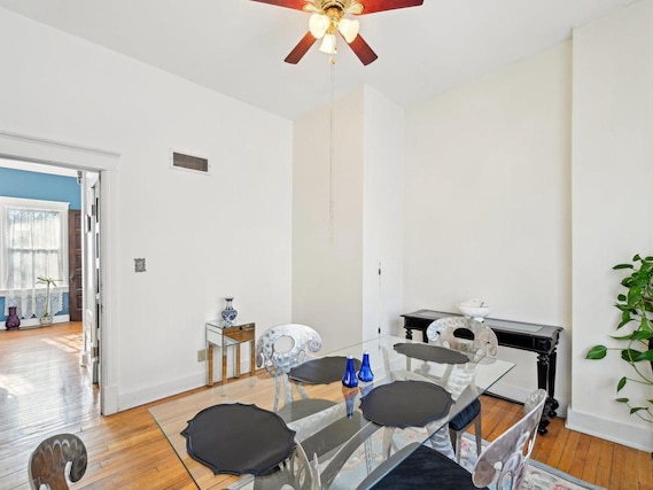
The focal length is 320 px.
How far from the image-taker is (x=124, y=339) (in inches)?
111

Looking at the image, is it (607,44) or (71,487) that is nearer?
(71,487)

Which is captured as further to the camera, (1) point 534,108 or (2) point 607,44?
(1) point 534,108

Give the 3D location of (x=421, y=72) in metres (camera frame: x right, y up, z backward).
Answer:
(0.93, 1.69, -3.21)

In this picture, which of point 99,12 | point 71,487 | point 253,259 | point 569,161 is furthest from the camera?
point 253,259

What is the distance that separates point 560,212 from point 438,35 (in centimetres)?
182

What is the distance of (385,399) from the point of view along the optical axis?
1.59 metres

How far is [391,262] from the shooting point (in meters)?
3.75

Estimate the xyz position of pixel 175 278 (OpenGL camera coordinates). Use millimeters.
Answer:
(-1510, -332, -3152)

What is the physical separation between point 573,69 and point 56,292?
8.52 metres

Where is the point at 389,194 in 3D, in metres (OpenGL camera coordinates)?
(0.71, 0.58, -3.73)

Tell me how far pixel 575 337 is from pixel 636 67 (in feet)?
6.66

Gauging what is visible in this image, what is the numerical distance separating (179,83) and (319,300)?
2743 millimetres

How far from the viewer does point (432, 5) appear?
234 cm

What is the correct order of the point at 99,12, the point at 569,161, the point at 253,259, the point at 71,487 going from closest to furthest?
the point at 71,487 < the point at 99,12 < the point at 569,161 < the point at 253,259

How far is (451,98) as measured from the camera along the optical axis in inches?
140

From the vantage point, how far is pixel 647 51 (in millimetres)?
2385

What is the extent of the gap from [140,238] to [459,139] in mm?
3351

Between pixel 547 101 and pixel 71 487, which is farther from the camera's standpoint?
pixel 547 101

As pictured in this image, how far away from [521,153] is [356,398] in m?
2.74

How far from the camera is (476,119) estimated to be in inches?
133

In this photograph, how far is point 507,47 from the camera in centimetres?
288

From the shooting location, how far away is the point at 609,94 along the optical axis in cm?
250
